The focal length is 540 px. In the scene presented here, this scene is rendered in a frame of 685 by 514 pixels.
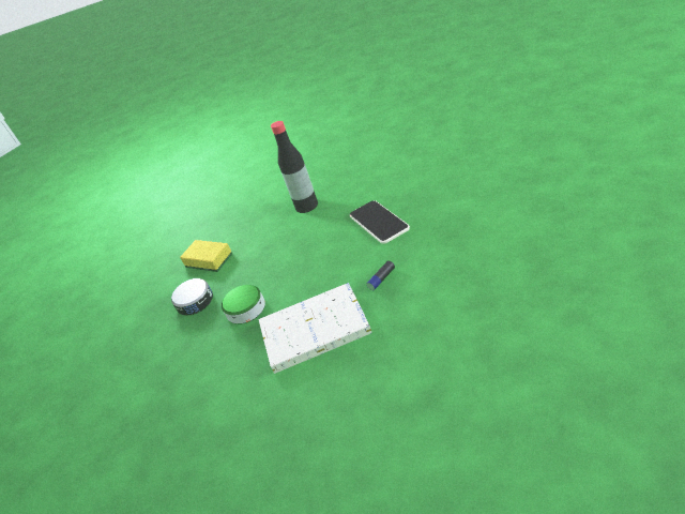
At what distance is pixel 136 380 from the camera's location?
1.06 meters

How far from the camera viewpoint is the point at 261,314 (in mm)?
1108

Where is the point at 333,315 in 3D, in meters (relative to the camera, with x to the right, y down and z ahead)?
(-0.017, 0.110, 1.024)

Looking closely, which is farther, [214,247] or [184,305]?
[214,247]

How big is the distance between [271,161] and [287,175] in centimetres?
34.7

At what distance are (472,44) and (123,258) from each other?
4.424 feet

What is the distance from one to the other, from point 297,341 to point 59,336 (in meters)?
0.60

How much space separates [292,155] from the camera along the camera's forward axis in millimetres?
1261

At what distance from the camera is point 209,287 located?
1179 mm

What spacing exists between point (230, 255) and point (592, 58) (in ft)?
3.88

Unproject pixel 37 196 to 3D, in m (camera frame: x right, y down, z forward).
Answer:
(-1.042, -0.207, 1.857)

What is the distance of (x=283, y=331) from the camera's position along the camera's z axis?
1.03 m

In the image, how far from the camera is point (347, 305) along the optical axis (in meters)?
1.03

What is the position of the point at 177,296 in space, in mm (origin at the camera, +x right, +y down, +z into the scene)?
(-356, 84, 1169)

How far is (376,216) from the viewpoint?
1.25 metres

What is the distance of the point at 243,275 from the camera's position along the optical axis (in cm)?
122.2

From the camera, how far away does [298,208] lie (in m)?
1.35

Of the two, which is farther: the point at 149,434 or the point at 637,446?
the point at 149,434

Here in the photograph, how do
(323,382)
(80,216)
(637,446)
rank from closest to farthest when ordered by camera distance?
1. (637,446)
2. (323,382)
3. (80,216)

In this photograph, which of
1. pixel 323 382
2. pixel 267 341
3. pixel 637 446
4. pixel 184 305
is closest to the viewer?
pixel 637 446

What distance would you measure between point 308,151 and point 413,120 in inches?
12.52

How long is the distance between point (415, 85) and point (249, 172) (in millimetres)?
617

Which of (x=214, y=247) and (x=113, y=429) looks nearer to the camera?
(x=113, y=429)
